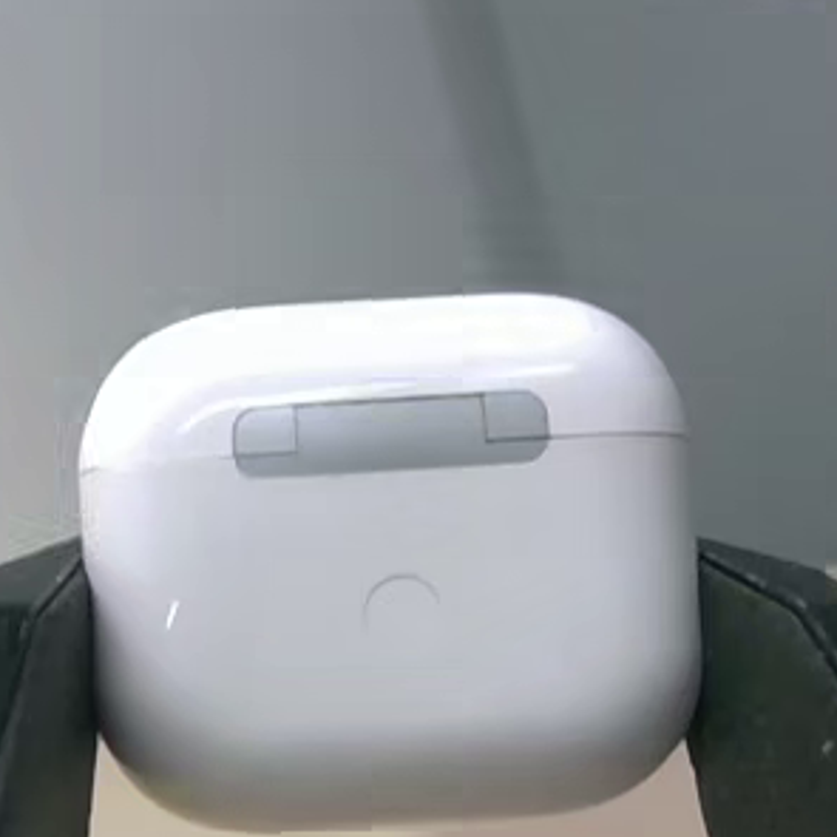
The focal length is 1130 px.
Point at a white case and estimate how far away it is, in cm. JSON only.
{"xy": [390, 554], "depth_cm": 8.6}
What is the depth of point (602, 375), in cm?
8.5
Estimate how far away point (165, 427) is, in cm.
8.5
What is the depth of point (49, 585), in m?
0.09
